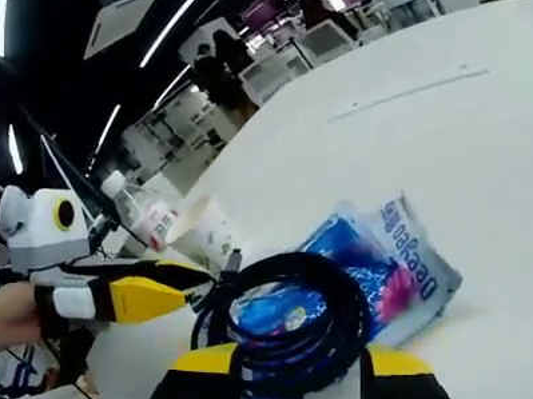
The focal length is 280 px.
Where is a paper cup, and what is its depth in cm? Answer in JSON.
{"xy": [199, 234], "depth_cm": 26.7}
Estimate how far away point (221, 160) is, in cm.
77.1
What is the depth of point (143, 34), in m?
3.283
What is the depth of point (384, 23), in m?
2.275
